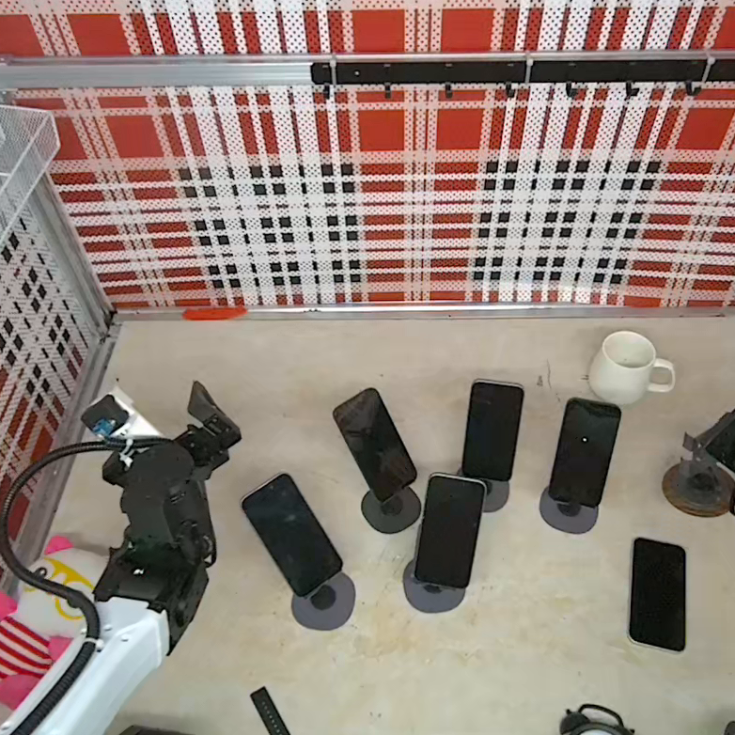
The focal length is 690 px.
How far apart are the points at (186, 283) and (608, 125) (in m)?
0.76
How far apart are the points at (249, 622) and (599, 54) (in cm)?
87.6
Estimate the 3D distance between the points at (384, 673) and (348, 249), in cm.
68.6
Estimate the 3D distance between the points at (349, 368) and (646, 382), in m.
0.48
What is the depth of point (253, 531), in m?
0.82
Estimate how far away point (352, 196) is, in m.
1.10
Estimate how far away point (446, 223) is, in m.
1.16
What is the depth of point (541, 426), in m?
0.91
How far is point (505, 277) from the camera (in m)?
1.25
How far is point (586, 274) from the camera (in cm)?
124.5
